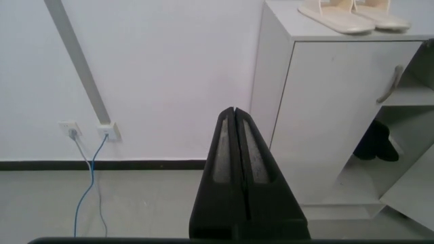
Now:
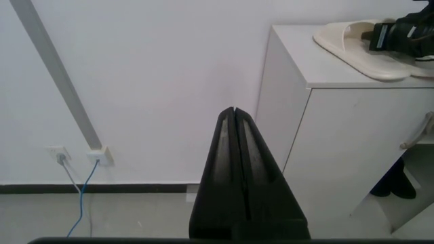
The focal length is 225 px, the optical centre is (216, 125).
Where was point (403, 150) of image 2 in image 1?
[379, 104]
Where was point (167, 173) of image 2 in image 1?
[170, 149]
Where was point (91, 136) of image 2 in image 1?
[102, 111]
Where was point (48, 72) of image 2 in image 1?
[65, 47]
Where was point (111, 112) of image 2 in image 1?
[120, 87]
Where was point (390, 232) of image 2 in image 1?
[378, 198]
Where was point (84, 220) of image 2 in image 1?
[94, 193]
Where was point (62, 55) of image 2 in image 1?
[78, 31]
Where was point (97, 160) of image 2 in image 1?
[106, 134]
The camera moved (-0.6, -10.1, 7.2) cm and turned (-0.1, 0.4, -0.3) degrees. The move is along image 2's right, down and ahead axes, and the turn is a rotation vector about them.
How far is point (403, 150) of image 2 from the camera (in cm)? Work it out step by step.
In image 1: (379, 104)
Lens distortion: small
With the camera's turn undone = (379, 104) rotated by (0.1, -0.4, 0.3) degrees = (377, 105)
Parallax in y = 105 - 150 = -45 px
Pixels from centre = 105 - 125 = -20 px
Depth = (focal length · move down - pixels from centre · move ahead) / parallax = (225 · (-10.1) - (-20) · 7.2) / (-45) = (-2272.5 - (-144)) / (-45) = -2128.5 / (-45) = 47.3 cm
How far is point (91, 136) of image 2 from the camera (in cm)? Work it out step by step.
In image 1: (102, 111)
Lens distortion: small
With the camera's turn undone = (102, 111) rotated by (0.1, -0.4, 0.3) degrees = (100, 110)
Parallax in y = 110 - 136 = -26 px
Pixels from centre = 110 - 125 = -15 px
Depth = (focal length · move down - pixels from centre · move ahead) / parallax = (225 · (-10.1) - (-15) · 7.2) / (-26) = (-2272.5 - (-108)) / (-26) = -2164.5 / (-26) = 83.2 cm
